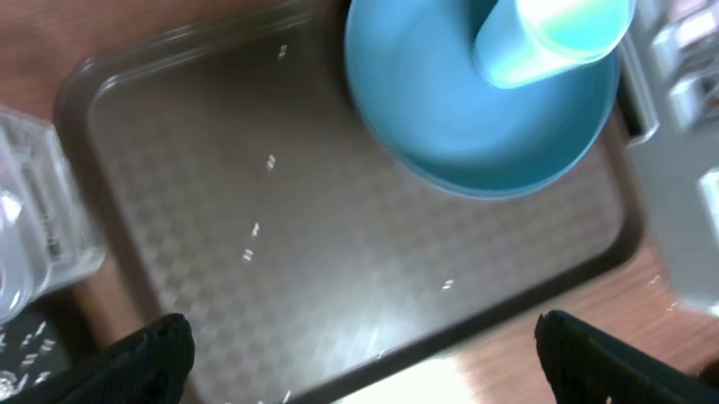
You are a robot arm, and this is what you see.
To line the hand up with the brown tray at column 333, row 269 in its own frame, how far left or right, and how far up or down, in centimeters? Left: 2.3 centimeters / down: 10.1 centimeters
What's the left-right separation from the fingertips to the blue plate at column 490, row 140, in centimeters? Right: 10.7 centimeters
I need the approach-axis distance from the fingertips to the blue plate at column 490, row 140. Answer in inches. Approx. 8.9 inches
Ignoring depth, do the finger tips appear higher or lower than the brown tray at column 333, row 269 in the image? Lower
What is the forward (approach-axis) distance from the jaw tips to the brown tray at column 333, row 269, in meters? Approx. 0.163 meters
